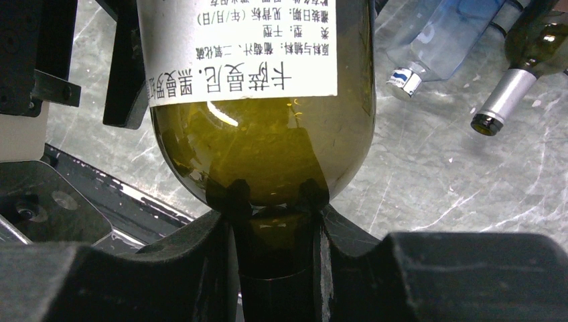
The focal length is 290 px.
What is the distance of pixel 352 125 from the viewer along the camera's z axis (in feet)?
0.31

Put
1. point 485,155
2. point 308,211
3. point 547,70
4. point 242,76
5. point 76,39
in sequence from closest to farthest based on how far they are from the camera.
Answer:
point 242,76 → point 308,211 → point 547,70 → point 485,155 → point 76,39

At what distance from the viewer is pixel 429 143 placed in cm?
36.3

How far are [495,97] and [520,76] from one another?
3.0 cm

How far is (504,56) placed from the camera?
1.162 ft

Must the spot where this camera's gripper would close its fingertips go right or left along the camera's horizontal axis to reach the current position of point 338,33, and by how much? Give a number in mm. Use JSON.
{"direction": "right", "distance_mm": 20}

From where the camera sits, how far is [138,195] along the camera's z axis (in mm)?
394

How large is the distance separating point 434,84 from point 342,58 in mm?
325

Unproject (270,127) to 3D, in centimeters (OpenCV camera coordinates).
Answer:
(-0.5, -0.9, 8.3)

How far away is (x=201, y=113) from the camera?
83mm

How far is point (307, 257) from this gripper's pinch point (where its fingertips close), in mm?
46

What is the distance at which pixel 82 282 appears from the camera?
0.04 metres

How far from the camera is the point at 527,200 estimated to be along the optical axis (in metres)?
0.35

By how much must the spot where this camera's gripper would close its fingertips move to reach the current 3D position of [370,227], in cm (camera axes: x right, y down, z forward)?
(10.9, 6.8, 22.2)

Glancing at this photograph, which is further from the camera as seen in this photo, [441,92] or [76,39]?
[76,39]

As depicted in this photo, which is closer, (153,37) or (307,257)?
(153,37)

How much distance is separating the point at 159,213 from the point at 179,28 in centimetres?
36.0

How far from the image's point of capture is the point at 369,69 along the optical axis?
102 mm

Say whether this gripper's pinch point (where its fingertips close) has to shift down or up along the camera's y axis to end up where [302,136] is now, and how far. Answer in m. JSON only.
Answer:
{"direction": "up", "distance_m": 0.025}

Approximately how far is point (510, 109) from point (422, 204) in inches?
5.61

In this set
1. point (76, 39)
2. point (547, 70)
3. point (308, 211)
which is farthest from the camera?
point (76, 39)

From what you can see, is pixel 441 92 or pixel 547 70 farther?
pixel 441 92

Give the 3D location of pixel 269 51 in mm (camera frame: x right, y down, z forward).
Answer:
(-5, -29, 79)

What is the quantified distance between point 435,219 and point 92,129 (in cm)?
47.2

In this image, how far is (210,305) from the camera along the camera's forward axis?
0.269 ft

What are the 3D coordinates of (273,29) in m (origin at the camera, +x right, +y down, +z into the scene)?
(-0.004, -0.035, 0.078)

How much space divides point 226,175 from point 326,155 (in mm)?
31
